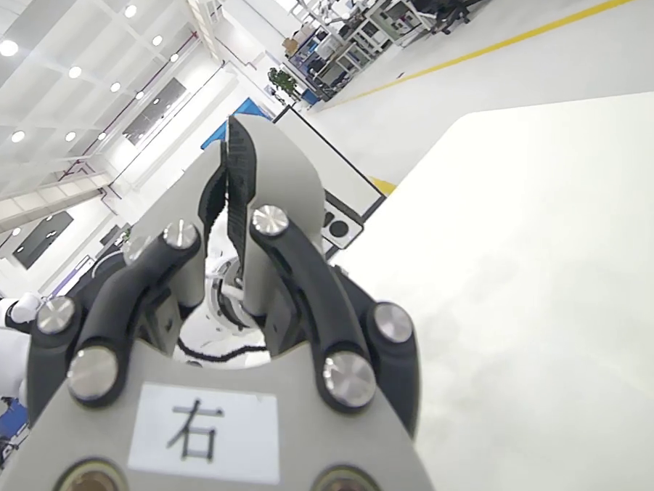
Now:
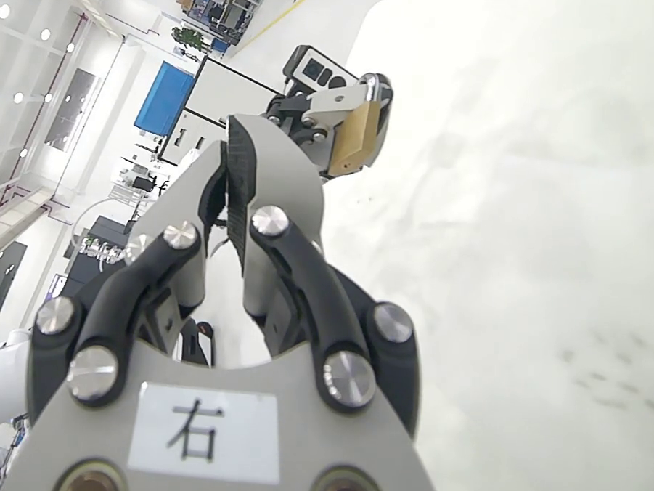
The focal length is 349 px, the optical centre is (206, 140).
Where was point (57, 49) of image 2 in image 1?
[163, 55]
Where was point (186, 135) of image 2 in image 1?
hidden
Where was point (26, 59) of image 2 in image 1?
[132, 57]
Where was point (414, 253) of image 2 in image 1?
hidden
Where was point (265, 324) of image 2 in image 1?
on the gripper
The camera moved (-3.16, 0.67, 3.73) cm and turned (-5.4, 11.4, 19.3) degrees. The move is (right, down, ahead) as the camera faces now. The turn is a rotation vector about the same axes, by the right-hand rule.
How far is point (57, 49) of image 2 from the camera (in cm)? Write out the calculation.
Same point in image 1: (163, 55)
Lens distortion: small
Corrected for the turn = (163, 55) rotated by (5.4, -11.4, -19.3) degrees = (55, 47)
Disparity in x = 55 - 57 = -2 px, too small to triangulate
Depth ~ 615.2 cm
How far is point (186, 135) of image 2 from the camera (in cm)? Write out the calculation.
Same point in image 1: hidden, so can't triangulate
Depth ~ 221.1 cm
